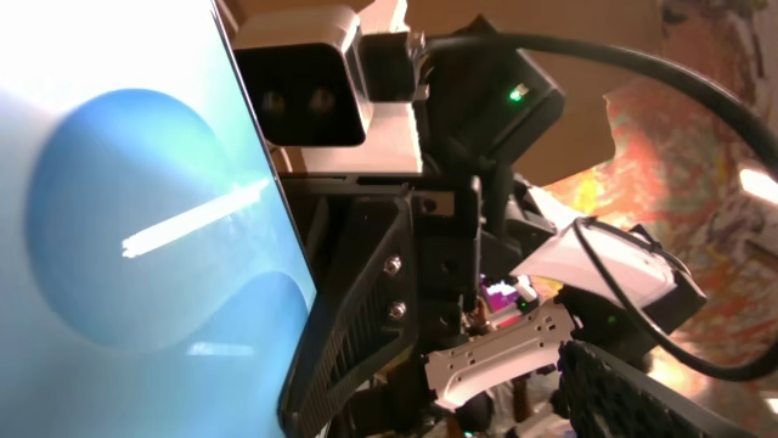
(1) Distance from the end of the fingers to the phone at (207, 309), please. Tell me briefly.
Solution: Measured from the fingertips, the phone at (207, 309) is 43 millimetres away.
